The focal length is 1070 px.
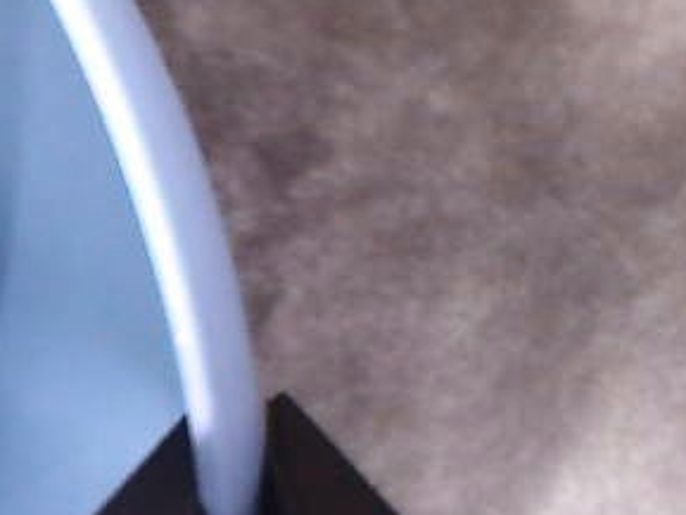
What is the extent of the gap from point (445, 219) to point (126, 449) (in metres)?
0.048

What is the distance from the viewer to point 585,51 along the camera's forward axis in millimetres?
125

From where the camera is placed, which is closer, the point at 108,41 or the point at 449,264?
the point at 108,41

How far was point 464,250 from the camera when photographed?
13.5 cm

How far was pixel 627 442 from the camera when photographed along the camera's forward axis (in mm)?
131

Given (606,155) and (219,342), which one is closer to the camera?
(219,342)

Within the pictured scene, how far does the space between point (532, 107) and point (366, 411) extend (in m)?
0.046

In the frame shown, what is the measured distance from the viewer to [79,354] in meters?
0.134

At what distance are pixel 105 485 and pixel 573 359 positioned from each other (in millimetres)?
59

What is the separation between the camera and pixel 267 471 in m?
0.107

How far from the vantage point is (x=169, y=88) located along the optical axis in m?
0.099

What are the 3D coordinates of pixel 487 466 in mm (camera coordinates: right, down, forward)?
(18, 26, 140)

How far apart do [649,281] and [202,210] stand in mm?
56

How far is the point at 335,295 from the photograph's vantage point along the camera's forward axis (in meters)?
0.144

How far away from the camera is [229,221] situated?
149mm

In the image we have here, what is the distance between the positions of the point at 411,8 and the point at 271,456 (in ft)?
0.191

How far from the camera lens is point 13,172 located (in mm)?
135

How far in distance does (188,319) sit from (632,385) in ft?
0.198

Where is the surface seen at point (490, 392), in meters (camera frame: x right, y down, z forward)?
(0.018, 0.017, 0.138)

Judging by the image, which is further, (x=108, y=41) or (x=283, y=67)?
(x=283, y=67)

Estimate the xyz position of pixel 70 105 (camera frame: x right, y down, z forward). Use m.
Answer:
(-0.033, -0.018, 0.125)
